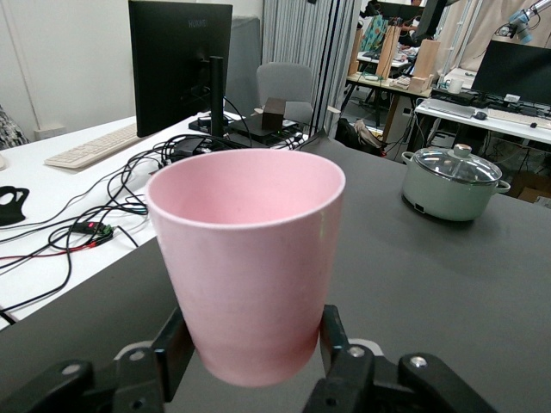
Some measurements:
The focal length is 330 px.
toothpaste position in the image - not visible
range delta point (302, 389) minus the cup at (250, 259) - 0.41 metres
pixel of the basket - not visible
